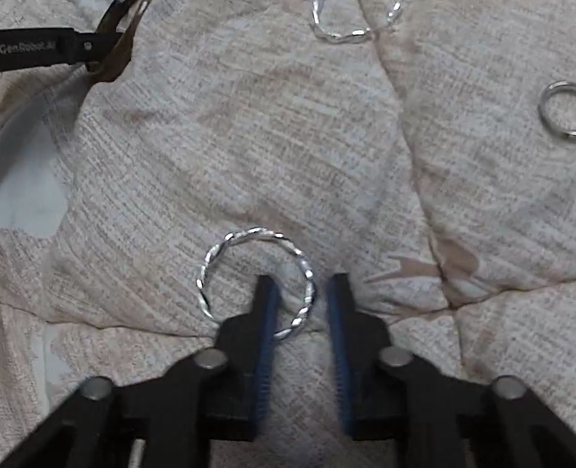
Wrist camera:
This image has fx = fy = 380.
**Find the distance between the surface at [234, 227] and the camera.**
12.2 cm

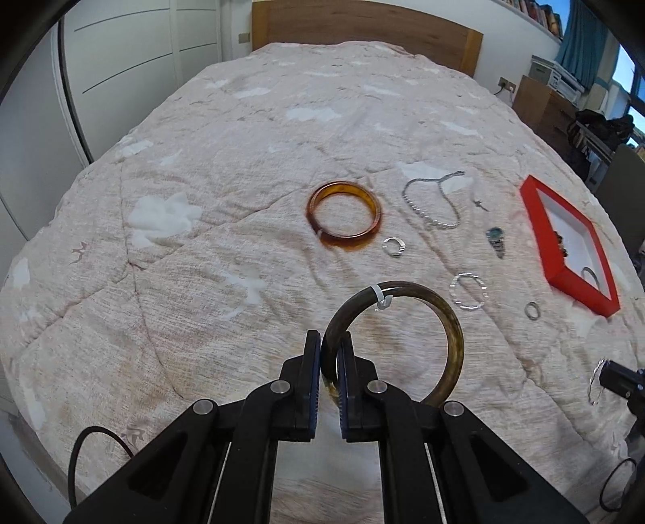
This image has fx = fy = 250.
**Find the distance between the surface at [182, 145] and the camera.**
31.5 cm

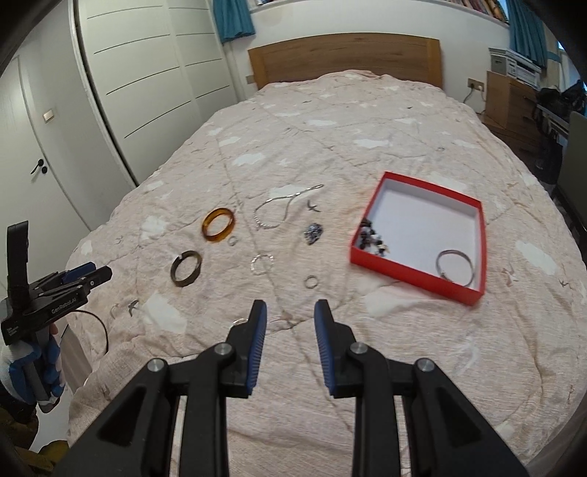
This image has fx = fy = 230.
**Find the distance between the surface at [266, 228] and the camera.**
40.2 cm

